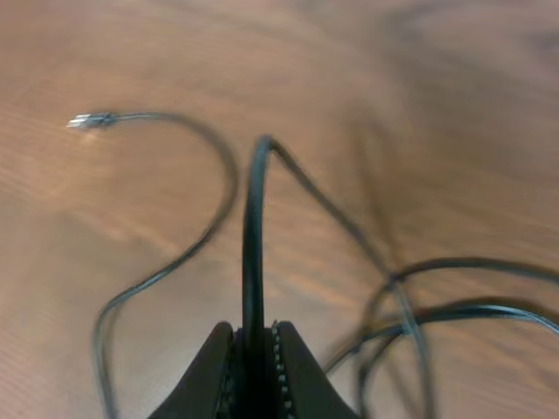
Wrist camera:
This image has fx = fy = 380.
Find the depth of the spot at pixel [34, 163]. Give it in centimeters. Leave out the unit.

33.3

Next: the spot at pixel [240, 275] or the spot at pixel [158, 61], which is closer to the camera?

spot at pixel [240, 275]

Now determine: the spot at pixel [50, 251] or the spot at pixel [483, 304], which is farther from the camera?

spot at pixel [50, 251]

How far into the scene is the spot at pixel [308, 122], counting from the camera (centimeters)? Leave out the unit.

31.0

